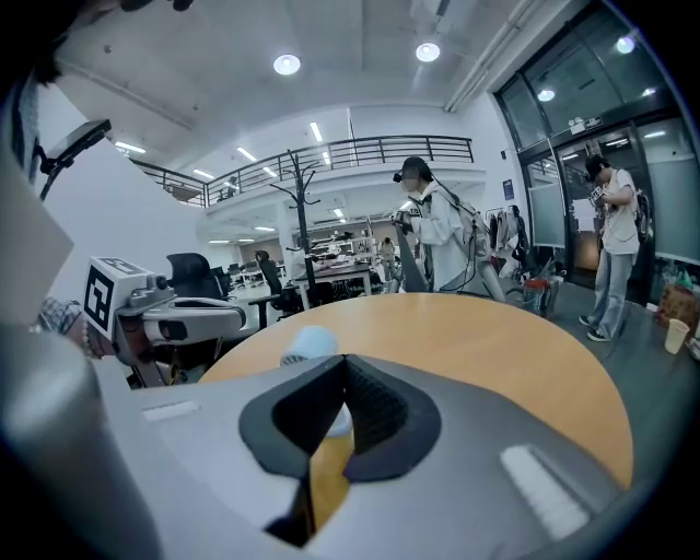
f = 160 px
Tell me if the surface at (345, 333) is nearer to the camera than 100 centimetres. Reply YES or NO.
YES
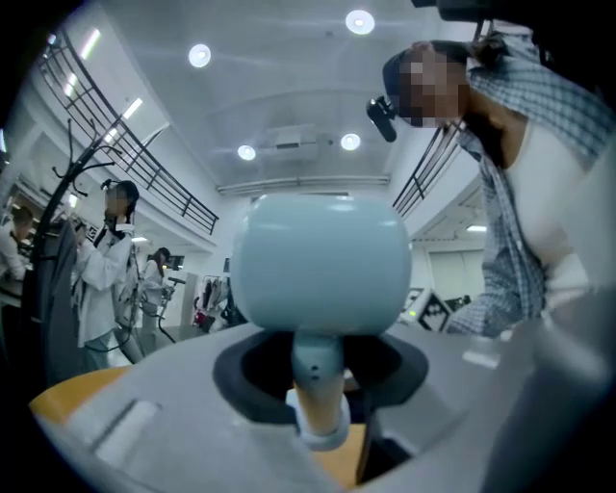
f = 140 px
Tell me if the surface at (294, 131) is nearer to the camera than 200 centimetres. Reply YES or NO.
NO
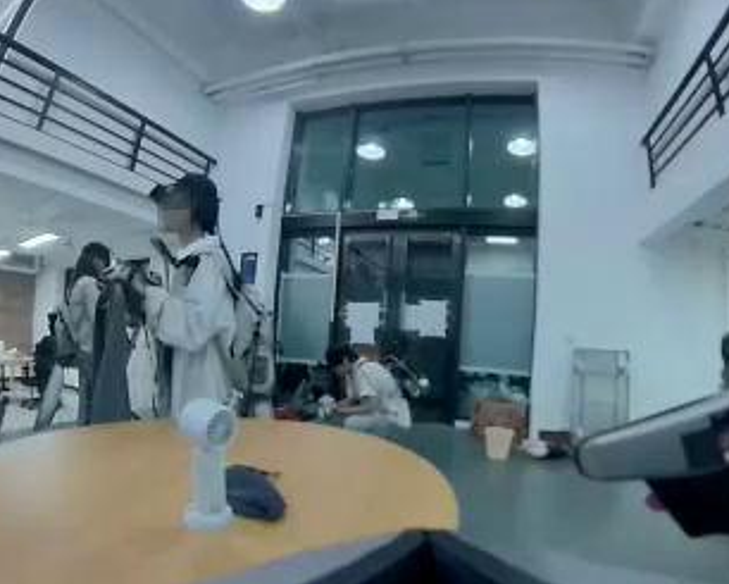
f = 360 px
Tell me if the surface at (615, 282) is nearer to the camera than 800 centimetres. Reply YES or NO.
YES
